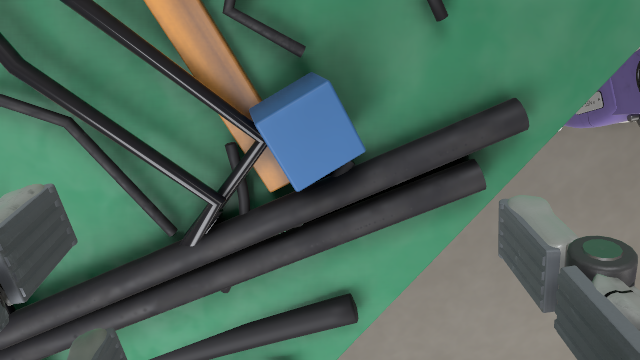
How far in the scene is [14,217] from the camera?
0.393ft

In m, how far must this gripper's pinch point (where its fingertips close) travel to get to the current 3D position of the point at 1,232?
0.079

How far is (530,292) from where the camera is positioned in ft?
0.431

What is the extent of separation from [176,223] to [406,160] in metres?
0.178

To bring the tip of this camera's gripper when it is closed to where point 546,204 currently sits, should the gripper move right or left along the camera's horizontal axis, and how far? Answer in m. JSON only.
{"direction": "right", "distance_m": 0.073}

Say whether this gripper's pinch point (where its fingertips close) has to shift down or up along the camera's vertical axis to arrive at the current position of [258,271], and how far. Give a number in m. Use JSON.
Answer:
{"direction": "down", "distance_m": 0.043}

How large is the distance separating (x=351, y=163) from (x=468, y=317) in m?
1.186

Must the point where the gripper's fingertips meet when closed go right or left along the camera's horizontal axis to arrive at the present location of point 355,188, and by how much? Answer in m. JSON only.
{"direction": "right", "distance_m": 0.032}

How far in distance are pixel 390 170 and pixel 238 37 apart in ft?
0.436

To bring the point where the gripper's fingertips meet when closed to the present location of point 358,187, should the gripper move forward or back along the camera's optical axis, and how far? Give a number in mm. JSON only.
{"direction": "forward", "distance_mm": 176}

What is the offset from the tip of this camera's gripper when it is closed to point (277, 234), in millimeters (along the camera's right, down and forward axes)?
(-25, 18, 217)

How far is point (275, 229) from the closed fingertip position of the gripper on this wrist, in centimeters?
18.7

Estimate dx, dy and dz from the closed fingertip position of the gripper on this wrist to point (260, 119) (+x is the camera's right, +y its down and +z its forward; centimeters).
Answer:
(-2.6, -5.9, 12.1)

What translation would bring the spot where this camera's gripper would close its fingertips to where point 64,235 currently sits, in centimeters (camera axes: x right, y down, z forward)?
(-6.7, -0.8, -1.2)

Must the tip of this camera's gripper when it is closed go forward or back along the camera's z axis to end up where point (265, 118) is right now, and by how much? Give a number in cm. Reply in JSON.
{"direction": "forward", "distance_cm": 12.0}

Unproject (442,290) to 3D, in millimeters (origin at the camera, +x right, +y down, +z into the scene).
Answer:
(340, 307, 1327)

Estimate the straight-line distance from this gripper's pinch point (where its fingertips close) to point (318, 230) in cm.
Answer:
19.3

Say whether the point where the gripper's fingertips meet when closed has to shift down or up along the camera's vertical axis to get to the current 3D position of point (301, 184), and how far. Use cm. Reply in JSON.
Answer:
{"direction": "up", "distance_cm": 2.2}

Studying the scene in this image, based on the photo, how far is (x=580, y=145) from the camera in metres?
1.163

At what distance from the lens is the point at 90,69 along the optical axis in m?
0.312
